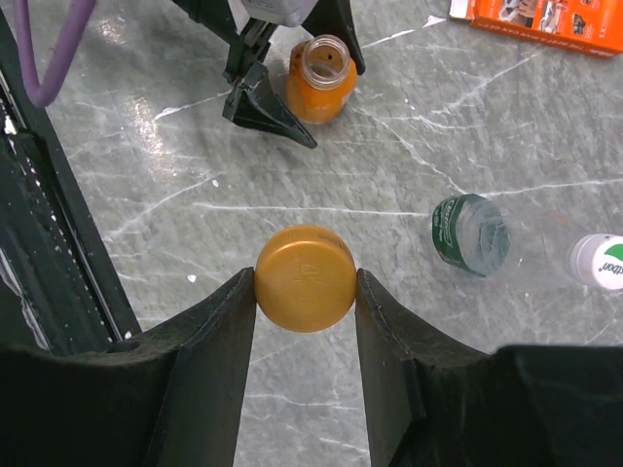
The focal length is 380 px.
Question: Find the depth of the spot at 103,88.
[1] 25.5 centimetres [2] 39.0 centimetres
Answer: 2

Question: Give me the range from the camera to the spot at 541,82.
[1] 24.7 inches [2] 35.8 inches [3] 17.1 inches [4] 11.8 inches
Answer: 3

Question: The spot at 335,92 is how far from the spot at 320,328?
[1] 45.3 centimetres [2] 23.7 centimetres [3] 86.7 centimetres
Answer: 2

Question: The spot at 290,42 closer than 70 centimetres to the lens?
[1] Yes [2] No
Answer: 1

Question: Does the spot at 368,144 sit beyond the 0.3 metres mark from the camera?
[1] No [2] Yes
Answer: 2

